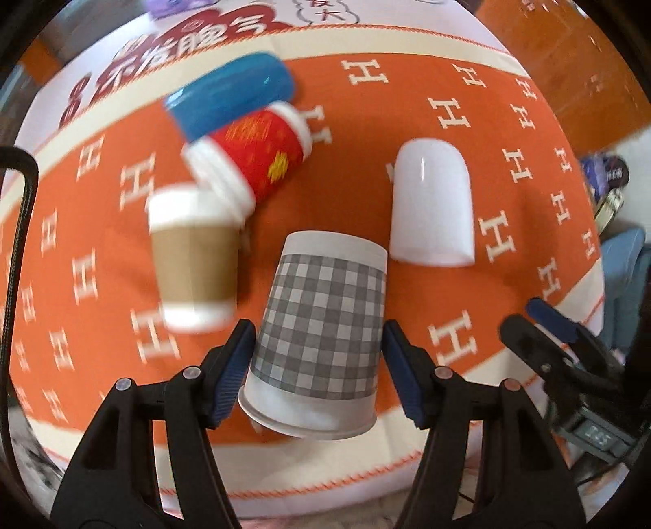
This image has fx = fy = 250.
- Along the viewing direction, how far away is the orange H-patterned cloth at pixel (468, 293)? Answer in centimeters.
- 20.6 centimeters
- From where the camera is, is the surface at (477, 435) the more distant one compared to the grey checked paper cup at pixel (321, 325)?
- Yep
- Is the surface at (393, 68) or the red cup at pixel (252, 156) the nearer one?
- The red cup at pixel (252, 156)
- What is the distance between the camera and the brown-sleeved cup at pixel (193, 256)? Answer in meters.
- 0.136 meters
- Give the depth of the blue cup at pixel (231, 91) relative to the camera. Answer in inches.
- 6.1 inches
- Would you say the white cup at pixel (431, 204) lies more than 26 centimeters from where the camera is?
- Nope
